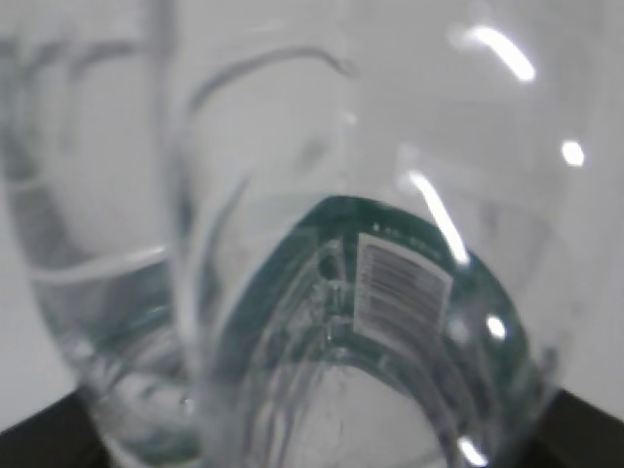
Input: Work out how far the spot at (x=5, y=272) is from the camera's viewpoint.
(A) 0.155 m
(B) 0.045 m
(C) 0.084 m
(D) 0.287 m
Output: D
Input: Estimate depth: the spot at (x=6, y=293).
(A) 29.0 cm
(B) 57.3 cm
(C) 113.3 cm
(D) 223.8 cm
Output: A
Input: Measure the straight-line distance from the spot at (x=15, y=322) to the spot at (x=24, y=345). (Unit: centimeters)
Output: 1.9 cm
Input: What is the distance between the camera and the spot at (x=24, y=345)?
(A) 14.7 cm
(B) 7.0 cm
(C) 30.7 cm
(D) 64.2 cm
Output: C
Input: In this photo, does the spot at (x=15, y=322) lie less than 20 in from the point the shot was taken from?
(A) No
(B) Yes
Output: B
